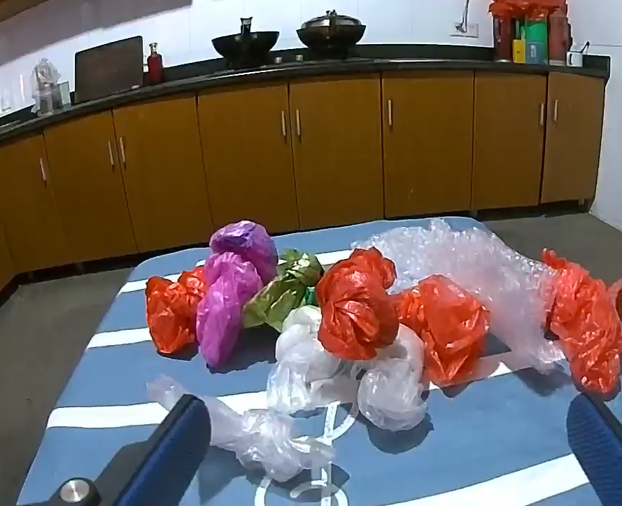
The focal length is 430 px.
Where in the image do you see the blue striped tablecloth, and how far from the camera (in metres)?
(462,495), 0.229 metres

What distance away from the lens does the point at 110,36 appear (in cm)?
195.8

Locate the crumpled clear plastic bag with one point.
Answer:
[271,441]

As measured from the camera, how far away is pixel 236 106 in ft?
5.469

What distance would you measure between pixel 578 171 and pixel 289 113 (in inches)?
57.01

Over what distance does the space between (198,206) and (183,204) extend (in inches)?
2.63

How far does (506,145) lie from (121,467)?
6.629 ft

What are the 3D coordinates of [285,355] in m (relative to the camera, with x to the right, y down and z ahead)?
(-0.022, 0.083, 0.348)

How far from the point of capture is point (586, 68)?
64.43 inches

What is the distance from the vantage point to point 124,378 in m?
0.388

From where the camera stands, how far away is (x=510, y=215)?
1.996 meters

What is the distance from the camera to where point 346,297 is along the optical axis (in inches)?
12.20

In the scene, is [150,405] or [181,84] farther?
[181,84]

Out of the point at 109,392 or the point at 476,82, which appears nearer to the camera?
the point at 109,392

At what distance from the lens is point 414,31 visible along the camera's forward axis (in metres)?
2.070

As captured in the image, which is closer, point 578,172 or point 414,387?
point 414,387

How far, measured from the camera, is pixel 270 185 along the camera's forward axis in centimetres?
180.8

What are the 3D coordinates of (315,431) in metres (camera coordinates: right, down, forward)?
(0.000, 0.134, 0.305)

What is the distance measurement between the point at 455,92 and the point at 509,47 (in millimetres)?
680
